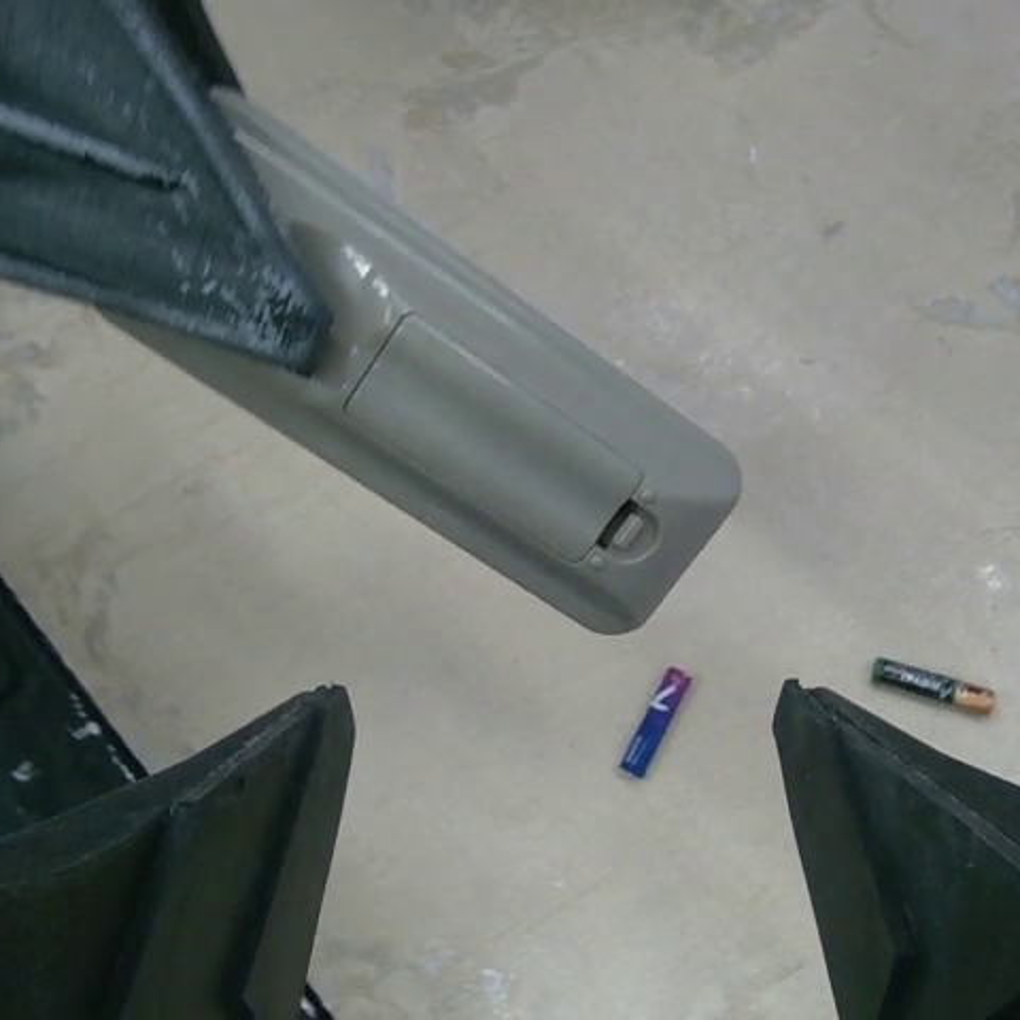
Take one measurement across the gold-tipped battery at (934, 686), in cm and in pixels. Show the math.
True span: about 4.3 cm
Opposite edges: (874, 667), (994, 705)
Apparent span = sqrt((994 - 874)^2 + (705 - 667)^2) = 126 px
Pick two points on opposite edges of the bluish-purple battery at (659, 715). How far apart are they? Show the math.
True span: about 4.4 cm
Opposite edges: (629, 774), (683, 670)
Apparent span = sqrt((683 - 629)^2 + (774 - 670)^2) = 117 px
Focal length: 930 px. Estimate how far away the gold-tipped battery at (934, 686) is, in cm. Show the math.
Distance from the camera = focal length * true span / apparent span = 930 * 4.3 / 126 = 31.7 cm
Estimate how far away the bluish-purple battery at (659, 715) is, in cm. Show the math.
Distance from the camera = focal length * true span / apparent span = 930 * 4.4 / 117 = 35.0 cm
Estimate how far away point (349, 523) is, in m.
0.40
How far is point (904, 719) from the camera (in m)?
0.34
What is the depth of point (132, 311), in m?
0.15
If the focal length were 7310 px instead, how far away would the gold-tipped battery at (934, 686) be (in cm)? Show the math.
Distance from the camera = focal length * true span / apparent span = 7310 * 4.3 / 126 = 249.5 cm
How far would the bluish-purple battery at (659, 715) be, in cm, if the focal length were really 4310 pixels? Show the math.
Distance from the camera = focal length * true span / apparent span = 4310 * 4.4 / 117 = 162.1 cm
